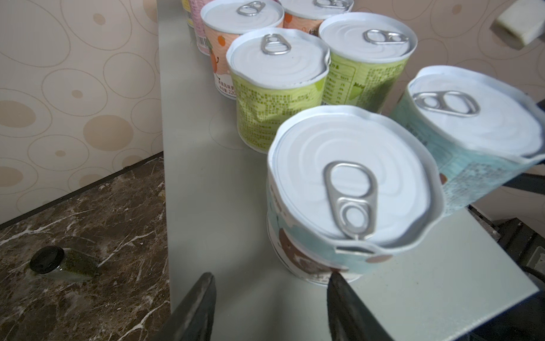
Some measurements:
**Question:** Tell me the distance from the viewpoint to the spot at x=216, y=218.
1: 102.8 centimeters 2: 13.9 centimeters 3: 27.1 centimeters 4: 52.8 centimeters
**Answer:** 2

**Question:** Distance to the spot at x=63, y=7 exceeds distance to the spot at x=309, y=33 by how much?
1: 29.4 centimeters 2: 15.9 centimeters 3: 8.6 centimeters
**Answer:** 2

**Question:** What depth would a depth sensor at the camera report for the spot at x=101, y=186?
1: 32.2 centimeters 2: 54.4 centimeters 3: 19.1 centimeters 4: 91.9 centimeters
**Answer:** 2

